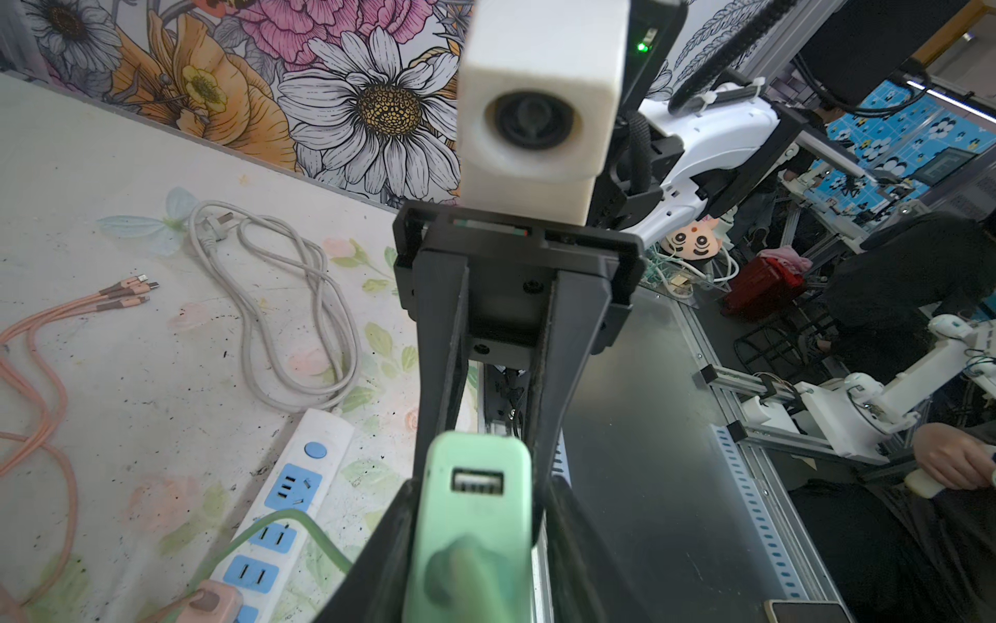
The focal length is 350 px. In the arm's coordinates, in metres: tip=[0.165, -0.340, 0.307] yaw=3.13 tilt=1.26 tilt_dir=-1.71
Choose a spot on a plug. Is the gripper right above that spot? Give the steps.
Plug: at (474, 517)
Going straight down, the gripper lands at: (482, 502)
Gap right in the picture ≈ -0.008 m
Gap up in the picture ≈ -0.008 m
Picture right, in the arm's axes = (cos(yaw), sin(yaw)) = (cos(3.13), sin(3.13)) = (-1.000, 0.012)
Picture up, in the arm's axes = (-sin(yaw), cos(yaw)) = (-0.012, -1.000)
Move = gap right * picture right + gap up * picture up = -0.008 * (-1.000, 0.012) + (-0.008) * (-0.012, -1.000) = (0.008, 0.008) m
New position = tip + move = (0.165, -0.340) + (0.008, 0.008) = (0.173, -0.332) m
Length of the move = sqrt(0.008^2 + 0.008^2) = 0.011 m
Lined up (within 0.02 m)? 0.011 < 0.02, so yes
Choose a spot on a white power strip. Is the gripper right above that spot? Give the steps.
White power strip: at (291, 485)
Going straight down, the gripper lands at: (482, 502)
Gap right in the picture ≈ -0.073 m
Gap up in the picture ≈ 0.076 m
Picture right, in the arm's axes = (cos(yaw), sin(yaw)) = (cos(3.13), sin(3.13)) = (-1.000, 0.012)
Picture up, in the arm's axes = (-sin(yaw), cos(yaw)) = (-0.012, -1.000)
Move = gap right * picture right + gap up * picture up = -0.073 * (-1.000, 0.012) + 0.076 * (-0.012, -1.000) = (0.072, -0.077) m
New position = tip + move = (0.165, -0.340) + (0.072, -0.077) = (0.237, -0.417) m
Length of the move = sqrt(0.072^2 + (-0.077)^2) = 0.105 m
Lined up (within 0.02 m)? 0.105 >= 0.02, so no
